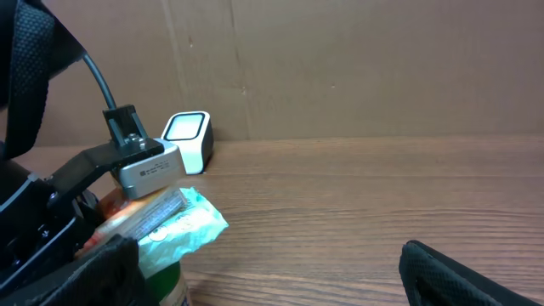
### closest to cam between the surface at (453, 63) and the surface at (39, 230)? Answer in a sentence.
The surface at (39, 230) sits closer.

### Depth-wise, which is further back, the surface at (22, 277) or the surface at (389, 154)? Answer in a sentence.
The surface at (389, 154), it's more distant.

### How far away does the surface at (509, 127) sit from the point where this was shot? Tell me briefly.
Estimated at 543 millimetres.

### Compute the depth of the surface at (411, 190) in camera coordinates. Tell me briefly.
Close to 417 millimetres.

